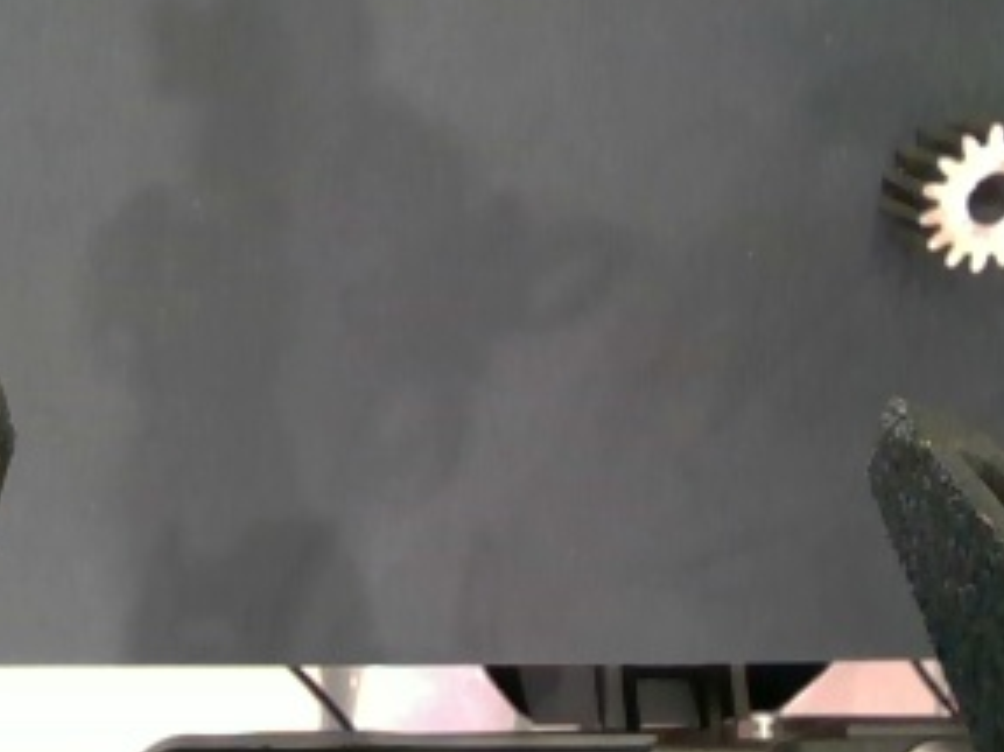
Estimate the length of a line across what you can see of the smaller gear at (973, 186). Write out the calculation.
Physical size ≈ 4.2 cm
Endpoints: (968, 126), (982, 269)
Size in pixels = sqrt((982 - 968)^2 + (269 - 126)^2) = 144 px
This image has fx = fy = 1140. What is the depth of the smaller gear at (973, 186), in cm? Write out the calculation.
Distance from the camera = focal length * physical size / size in pixels = 1140 * 4.2 / 144 = 33.2 cm
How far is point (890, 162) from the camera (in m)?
0.346
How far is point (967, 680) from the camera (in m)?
0.107
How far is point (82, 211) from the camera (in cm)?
34.0
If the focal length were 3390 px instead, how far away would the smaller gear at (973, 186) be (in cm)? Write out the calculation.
Distance from the camera = focal length * physical size / size in pixels = 3390 * 4.2 / 144 = 98.9 cm
